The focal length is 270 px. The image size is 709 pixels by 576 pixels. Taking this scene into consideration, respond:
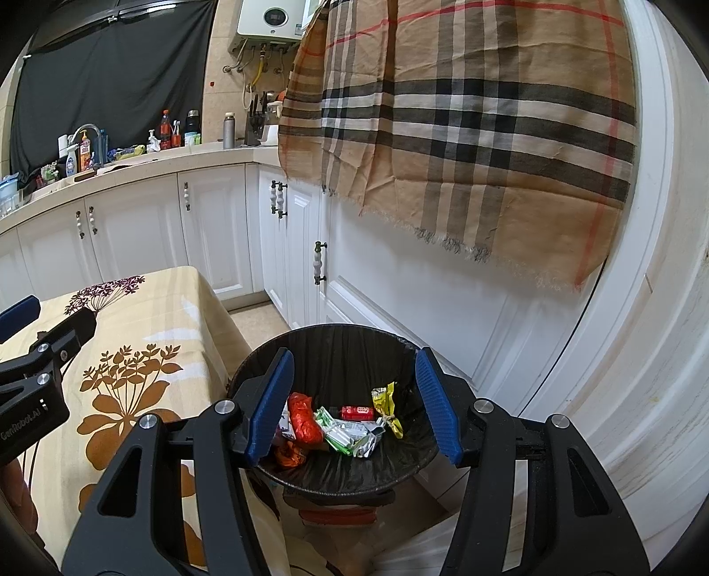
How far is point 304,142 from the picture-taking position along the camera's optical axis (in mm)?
523

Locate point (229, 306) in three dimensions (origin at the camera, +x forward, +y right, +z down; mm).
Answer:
(1278, -639, 105)

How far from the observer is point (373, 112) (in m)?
0.34

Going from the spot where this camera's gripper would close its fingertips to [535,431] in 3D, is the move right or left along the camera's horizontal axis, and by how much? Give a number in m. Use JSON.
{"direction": "right", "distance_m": 0.058}

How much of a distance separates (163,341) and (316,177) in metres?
0.46

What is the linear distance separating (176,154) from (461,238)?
1.61m

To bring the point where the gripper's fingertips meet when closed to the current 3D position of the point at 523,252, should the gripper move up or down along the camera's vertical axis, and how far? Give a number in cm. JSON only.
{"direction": "up", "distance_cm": 7.2}

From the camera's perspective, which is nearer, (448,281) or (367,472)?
(367,472)

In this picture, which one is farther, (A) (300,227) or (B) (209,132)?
(B) (209,132)

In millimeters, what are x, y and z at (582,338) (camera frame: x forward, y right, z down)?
(228, 259, 60)

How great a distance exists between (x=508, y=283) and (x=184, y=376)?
37.7 cm

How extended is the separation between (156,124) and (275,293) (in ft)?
4.12

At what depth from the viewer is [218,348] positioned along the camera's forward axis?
44.0 cm

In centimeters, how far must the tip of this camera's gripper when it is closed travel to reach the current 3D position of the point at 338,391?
31.4

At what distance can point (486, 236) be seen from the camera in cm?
27.6

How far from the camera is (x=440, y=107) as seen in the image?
25.9 cm

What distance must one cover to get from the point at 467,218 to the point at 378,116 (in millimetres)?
191

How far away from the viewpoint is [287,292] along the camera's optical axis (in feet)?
3.32

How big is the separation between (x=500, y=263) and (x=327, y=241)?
462 millimetres

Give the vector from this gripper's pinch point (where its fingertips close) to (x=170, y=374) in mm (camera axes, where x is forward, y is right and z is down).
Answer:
(80, -180, 49)

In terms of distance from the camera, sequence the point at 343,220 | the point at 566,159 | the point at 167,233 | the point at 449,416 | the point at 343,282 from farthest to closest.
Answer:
the point at 167,233
the point at 343,282
the point at 343,220
the point at 566,159
the point at 449,416

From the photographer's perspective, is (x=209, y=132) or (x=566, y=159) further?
(x=209, y=132)

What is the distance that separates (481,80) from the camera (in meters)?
0.21

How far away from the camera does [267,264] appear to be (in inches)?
46.71

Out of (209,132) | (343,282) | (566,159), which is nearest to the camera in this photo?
(566,159)

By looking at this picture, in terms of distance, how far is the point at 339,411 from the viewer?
1.312 ft

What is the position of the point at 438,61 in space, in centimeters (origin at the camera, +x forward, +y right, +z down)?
(23.1, 9.8, -26.5)
